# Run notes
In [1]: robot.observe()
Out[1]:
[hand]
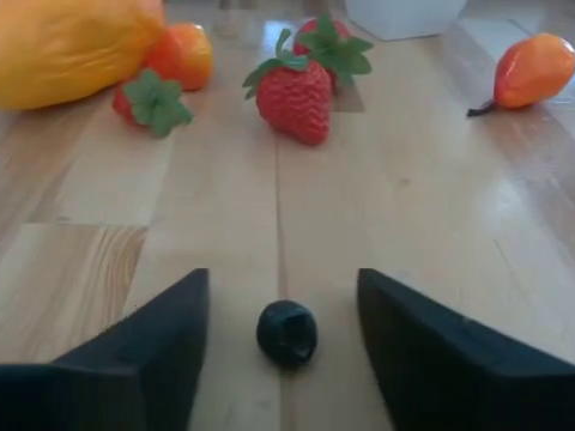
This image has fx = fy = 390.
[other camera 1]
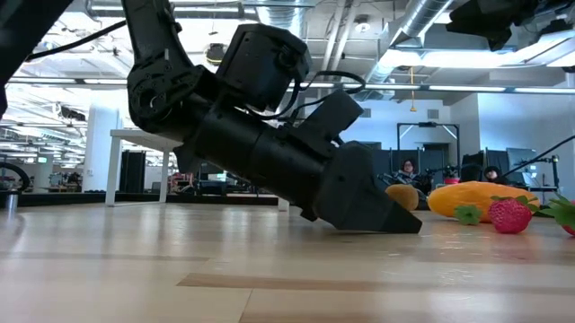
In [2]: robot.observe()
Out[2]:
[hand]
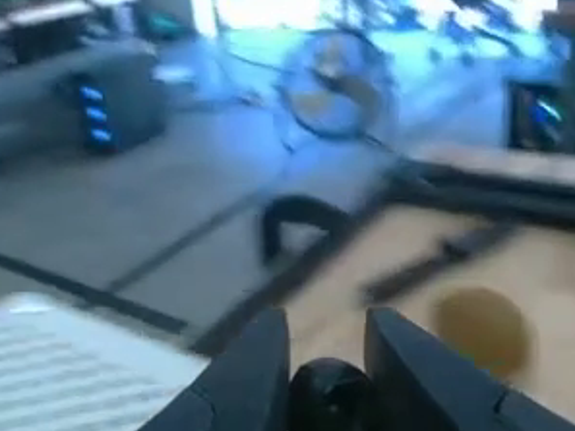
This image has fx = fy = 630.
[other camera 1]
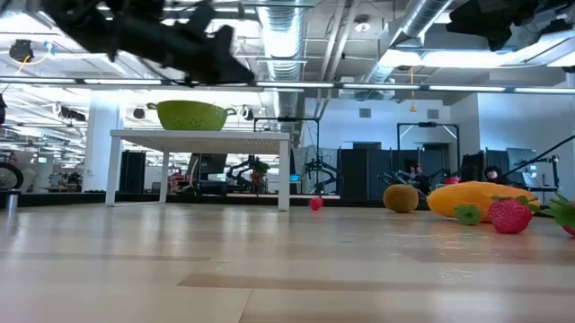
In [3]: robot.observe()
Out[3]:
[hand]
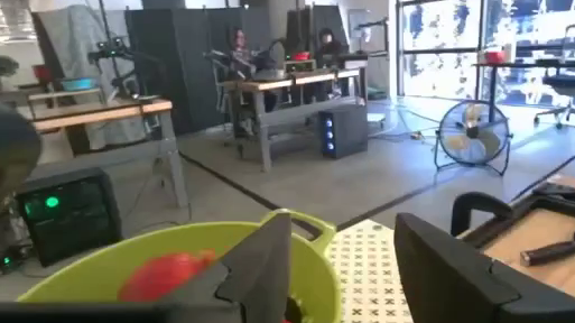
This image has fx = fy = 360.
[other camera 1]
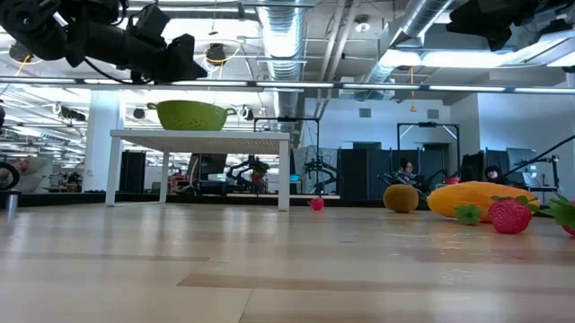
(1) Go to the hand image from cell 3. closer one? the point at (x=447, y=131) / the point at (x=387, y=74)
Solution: point at (x=447, y=131)
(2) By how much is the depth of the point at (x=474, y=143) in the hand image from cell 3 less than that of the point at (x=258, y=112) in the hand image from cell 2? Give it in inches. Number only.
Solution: 46.5
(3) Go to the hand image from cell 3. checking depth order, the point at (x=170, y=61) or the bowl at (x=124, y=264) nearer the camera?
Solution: bowl at (x=124, y=264)
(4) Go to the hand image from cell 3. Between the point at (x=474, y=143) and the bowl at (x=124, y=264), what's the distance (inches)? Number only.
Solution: 136.7
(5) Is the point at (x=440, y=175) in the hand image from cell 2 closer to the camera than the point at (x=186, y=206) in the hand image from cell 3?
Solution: Yes
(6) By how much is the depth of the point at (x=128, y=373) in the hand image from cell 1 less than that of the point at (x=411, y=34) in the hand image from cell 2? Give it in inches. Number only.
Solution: 176.5
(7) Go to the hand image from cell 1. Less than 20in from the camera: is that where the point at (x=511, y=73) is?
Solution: Yes
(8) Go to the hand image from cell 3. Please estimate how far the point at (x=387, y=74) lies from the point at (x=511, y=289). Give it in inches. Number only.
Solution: 218.2
